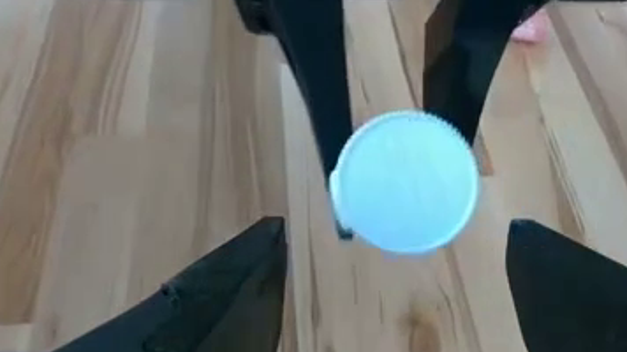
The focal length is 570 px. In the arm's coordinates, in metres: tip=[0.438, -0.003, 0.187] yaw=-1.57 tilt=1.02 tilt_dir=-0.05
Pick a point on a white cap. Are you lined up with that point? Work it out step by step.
White cap: pixel (405, 183)
Spot straight below the gripper: (408, 246)
Offset right in the image ≈ -0.001 m
Offset up in the image ≈ 0.007 m
Image right, in the arm's axes = (cos(yaw), sin(yaw)) = (cos(-1.57), sin(-1.57)) = (0.001, -1.000)
Image up, in the arm's axes = (-sin(yaw), cos(yaw)) = (1.000, 0.001)
Move = offset right · image right + offset up · image up = -0.001 · (0.001, -1.000) + 0.007 · (1.000, 0.001) = (0.007, 0.001) m
New position = tip + move = (0.438, -0.003) + (0.007, 0.001) = (0.445, -0.002) m
Length of the move = √(0.007² + 0.001²) = 0.007 m
Lined up (within 0.02 m)? 0.007 < 0.02, so yes
